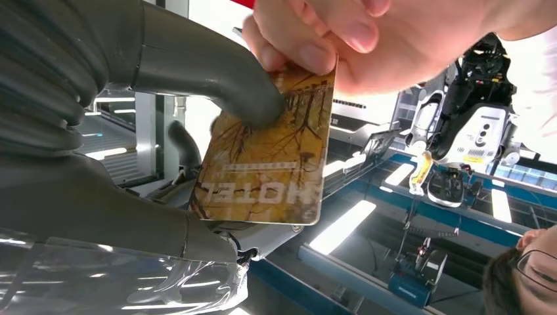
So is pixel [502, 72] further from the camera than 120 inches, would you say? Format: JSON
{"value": false}
